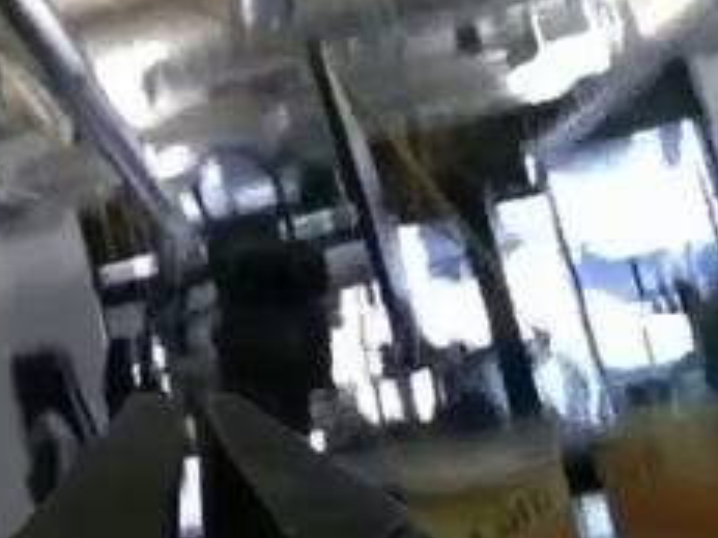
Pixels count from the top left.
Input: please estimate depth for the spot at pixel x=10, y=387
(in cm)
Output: Approximately 489.4 cm
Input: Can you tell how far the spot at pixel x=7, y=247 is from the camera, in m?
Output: Approximately 5.027 m
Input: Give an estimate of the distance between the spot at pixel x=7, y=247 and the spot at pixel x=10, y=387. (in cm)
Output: Approximately 73.1 cm
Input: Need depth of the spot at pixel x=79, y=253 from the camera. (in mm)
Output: Approximately 5124 mm
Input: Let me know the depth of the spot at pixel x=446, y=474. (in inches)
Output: Approximately 16.9 in
